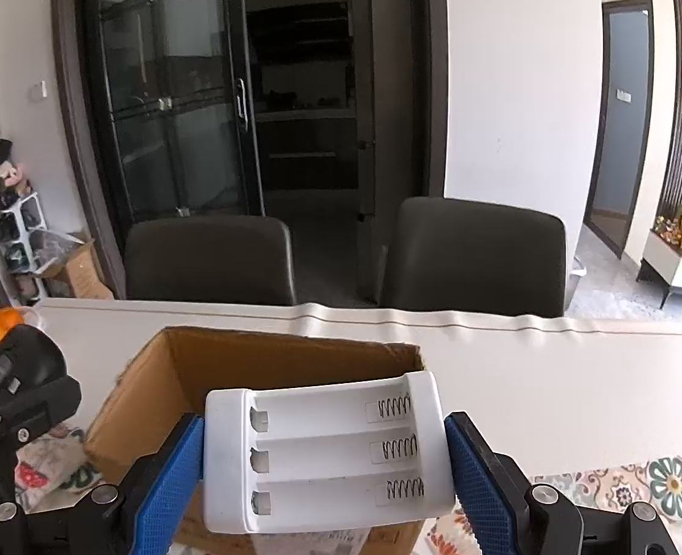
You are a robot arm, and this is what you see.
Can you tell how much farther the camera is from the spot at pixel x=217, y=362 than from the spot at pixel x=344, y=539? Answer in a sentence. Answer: The offset in depth of the spot at pixel x=217, y=362 relative to the spot at pixel x=344, y=539 is 14.2 cm.
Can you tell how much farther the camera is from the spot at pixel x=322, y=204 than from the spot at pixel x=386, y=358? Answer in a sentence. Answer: The offset in depth of the spot at pixel x=322, y=204 relative to the spot at pixel x=386, y=358 is 284.4 cm.
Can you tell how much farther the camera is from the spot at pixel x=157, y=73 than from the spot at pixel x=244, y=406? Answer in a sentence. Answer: The offset in depth of the spot at pixel x=157, y=73 relative to the spot at pixel x=244, y=406 is 116.4 cm.
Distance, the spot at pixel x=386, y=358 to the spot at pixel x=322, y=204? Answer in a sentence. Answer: The 3D distance between the spot at pixel x=386, y=358 and the spot at pixel x=322, y=204 comes to 293.0 cm.
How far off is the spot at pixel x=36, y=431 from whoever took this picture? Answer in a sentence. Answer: The distance from the camera to the spot at pixel x=36, y=431 comes out to 10.5 cm.
